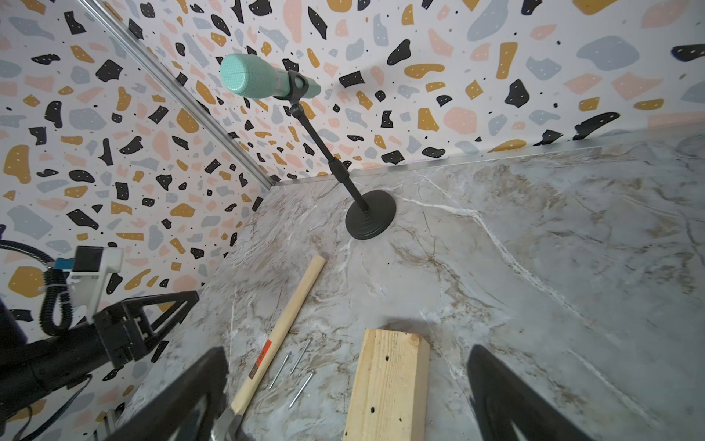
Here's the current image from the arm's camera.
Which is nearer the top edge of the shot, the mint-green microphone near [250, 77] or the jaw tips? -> The mint-green microphone near [250, 77] is nearer the top of the shot than the jaw tips.
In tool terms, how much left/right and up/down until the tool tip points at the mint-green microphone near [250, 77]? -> About 110 millimetres to the left and 96 millimetres up.
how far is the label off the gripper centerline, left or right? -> Close to 146 millimetres to the left.
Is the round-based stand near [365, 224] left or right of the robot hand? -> From what I can see, right.
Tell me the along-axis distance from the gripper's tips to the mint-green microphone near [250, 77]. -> 249 millimetres forward.
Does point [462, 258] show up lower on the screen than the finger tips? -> No.
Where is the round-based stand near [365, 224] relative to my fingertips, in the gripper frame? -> In the tool frame, the offset from the fingertips to the round-based stand near [365, 224] is 34 millimetres to the right, 144 millimetres down and 381 millimetres forward.
